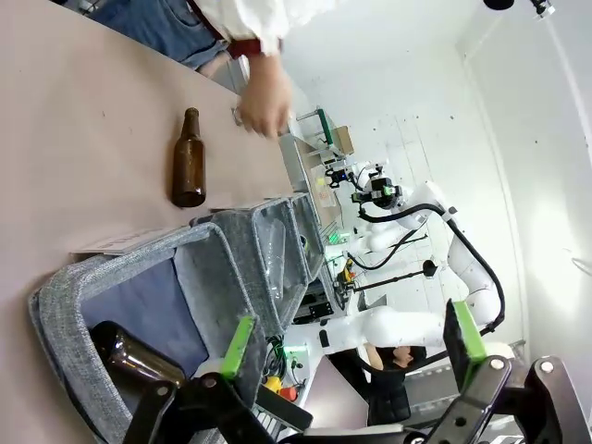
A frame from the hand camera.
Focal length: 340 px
Estimate how far from the lens the Bottle basket at pixel x=186, y=268 is. Approx. 0.48m
Range to pixel x=315, y=59? Approx. 3.14m
What depth would a depth sensor at the camera report for pixel x=491, y=14? Approx. 2.08m
i need the depth for pixel x=542, y=210 Approx. 2.47m
distance camera pixel x=504, y=225 Approx. 3.25m
